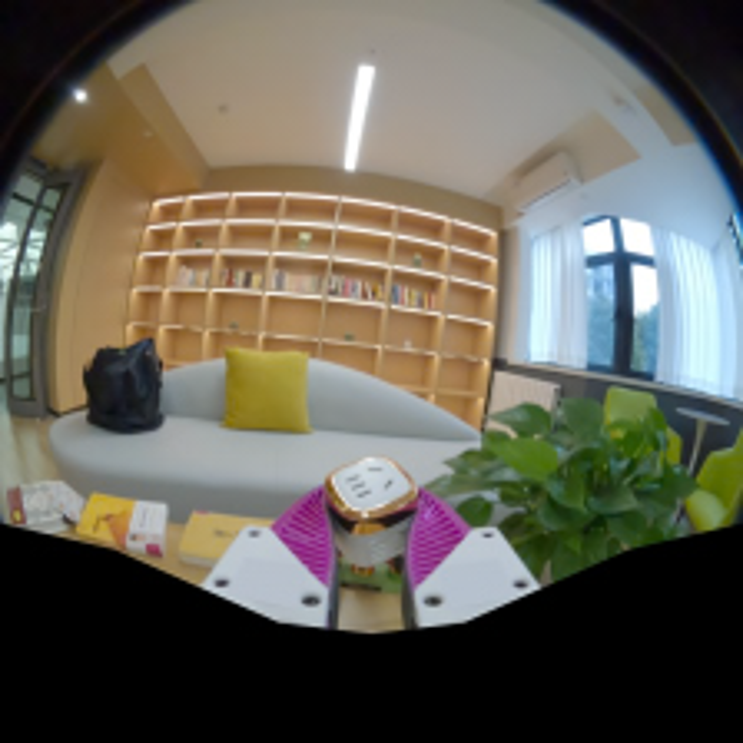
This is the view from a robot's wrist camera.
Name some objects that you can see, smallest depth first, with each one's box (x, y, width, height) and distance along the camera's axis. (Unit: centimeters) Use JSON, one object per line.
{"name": "yellow book", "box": [179, 511, 76, 56], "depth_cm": 37.4}
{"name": "gray sofa", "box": [50, 358, 431, 163], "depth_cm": 74.5}
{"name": "yellow pillow", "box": [222, 348, 90, 83], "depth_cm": 119.4}
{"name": "white air conditioner", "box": [514, 153, 66, 59], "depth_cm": 151.2}
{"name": "white curtain", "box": [527, 219, 60, 149], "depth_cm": 238.5}
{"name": "wooden bookshelf", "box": [126, 192, 372, 236], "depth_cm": 276.9}

